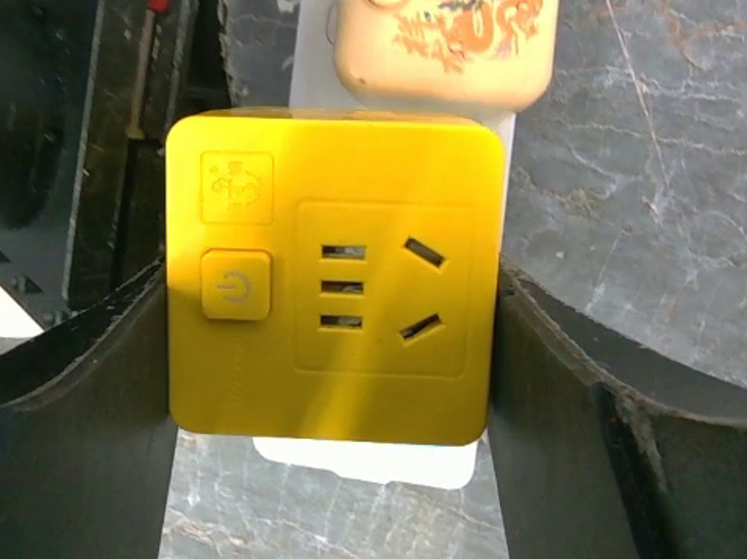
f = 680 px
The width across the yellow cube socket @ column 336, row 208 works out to 5.7cm.
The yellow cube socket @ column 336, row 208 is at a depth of 11.6cm.
